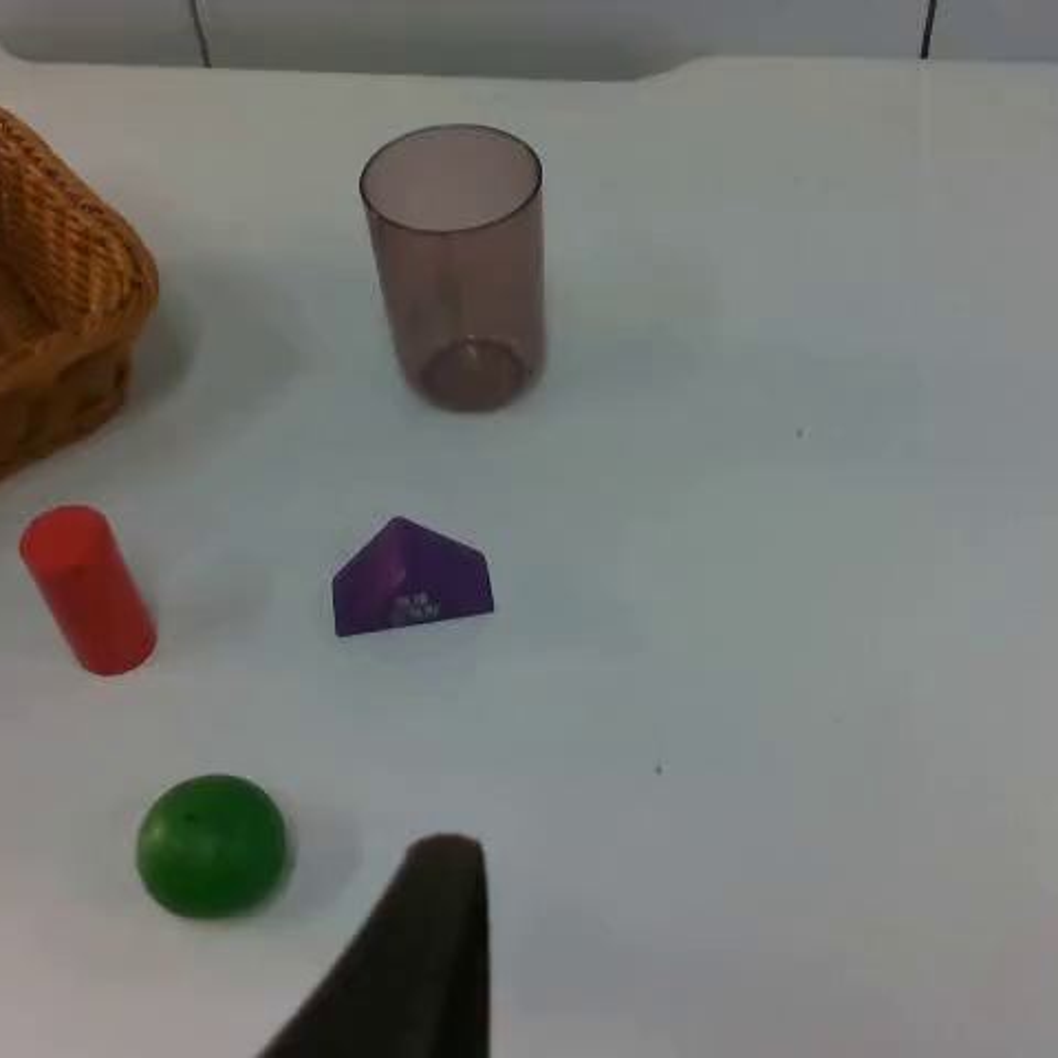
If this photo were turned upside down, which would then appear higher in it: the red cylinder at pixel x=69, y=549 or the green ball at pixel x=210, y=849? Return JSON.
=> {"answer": "the green ball"}
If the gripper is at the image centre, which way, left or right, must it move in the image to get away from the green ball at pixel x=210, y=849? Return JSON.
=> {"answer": "right"}
